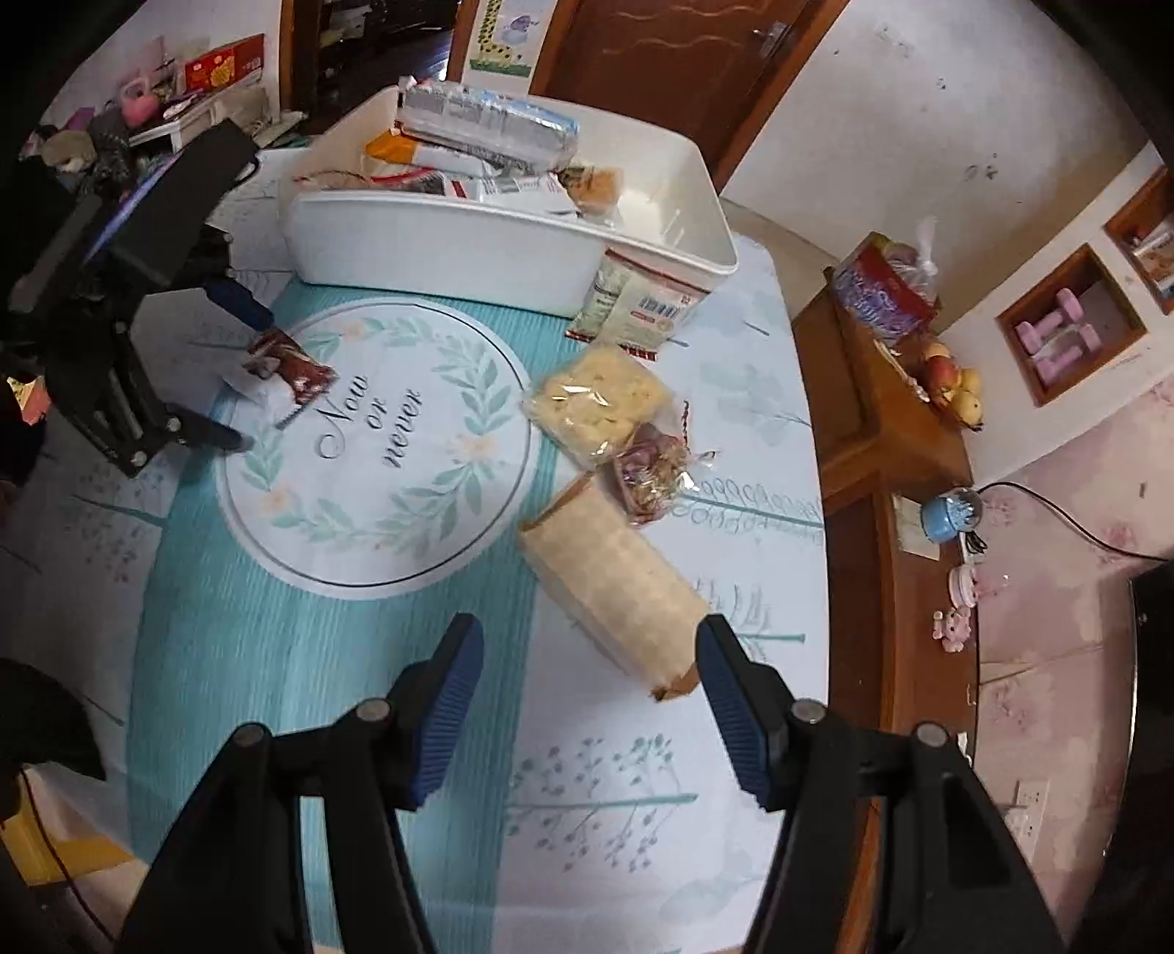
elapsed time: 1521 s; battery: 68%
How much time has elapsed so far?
1521 s
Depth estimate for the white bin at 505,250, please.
0.240 m
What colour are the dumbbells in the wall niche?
Pink
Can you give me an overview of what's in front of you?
I'm looking at a table with a printed teal and white cover, where several packaged snacks lie near a large white bin holding more packets. Another black robot arm reaches in from the left beside a small red and white wrapper. Behind the table are a wooden door, a wooden cabinet with fruit on it, and wall niches.
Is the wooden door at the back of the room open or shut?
Shut
